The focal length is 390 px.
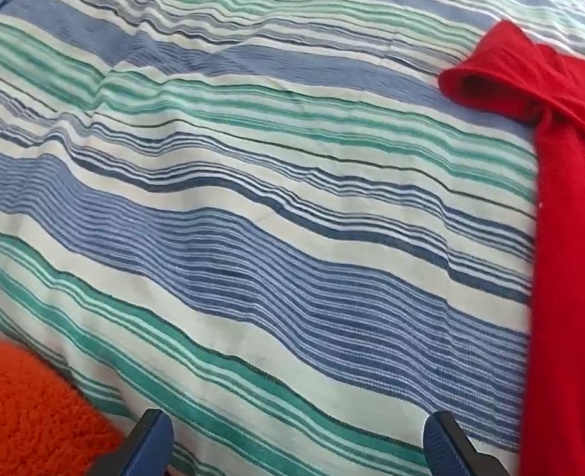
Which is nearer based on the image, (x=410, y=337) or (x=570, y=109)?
(x=410, y=337)

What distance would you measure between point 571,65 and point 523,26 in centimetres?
10.0

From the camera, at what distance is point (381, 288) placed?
166 mm

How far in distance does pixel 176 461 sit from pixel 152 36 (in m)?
0.41

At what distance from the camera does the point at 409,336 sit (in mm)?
150

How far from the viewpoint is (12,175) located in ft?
0.82

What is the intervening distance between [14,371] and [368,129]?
0.24 metres

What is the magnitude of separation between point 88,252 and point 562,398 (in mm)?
235

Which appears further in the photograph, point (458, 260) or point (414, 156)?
point (414, 156)

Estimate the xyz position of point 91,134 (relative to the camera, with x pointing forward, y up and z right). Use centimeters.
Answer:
(27.8, 9.1, -16.2)

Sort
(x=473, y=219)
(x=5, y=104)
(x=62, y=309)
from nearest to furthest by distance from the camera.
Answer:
(x=62, y=309) < (x=473, y=219) < (x=5, y=104)

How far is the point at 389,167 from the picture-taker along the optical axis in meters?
0.22

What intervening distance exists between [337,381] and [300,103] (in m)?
0.20

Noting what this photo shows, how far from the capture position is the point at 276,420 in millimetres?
123

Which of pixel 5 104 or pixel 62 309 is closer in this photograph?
pixel 62 309

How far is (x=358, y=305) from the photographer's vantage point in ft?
0.53

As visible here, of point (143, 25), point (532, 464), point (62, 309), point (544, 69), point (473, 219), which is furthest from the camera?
point (143, 25)

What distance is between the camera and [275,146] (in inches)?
9.41

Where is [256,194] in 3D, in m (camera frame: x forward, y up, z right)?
(0.207, 0.024, -0.019)

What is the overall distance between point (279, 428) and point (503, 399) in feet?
0.30

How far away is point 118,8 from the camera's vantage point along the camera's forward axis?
378 mm

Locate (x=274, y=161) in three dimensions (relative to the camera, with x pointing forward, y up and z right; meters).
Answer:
(0.228, 0.046, -0.010)

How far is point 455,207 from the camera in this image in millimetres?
198
